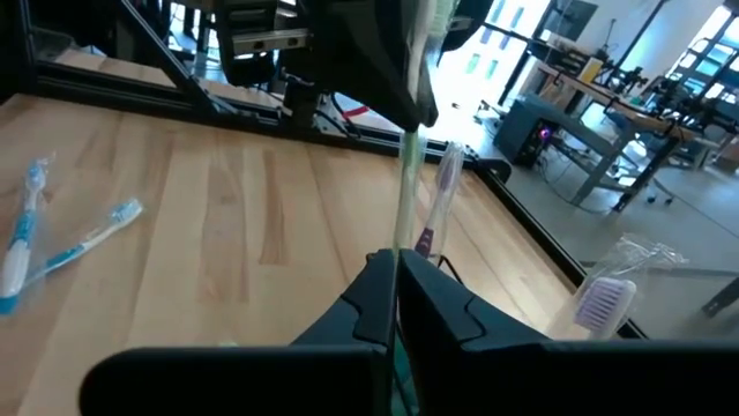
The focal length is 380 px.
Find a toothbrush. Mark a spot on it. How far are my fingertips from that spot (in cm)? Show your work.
Where the fingertips would meet: pixel (404, 268), depth ≈ 10.9 cm
Toothbrush: pixel (124, 213), depth ≈ 35.8 cm
Ahead = object depth − fingertip depth = 35.8 − 10.9 = 24.9 cm
Right of the fingertips ≈ -24.4 cm
Down from the fingertips ≈ -1.0 cm
Distance = √(ahead² + right² + down²) = √(24.9² + (-24.4)² + (-1.0)²) = 34.9 cm
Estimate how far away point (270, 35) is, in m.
0.22
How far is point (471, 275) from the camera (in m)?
0.47
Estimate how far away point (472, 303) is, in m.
0.07
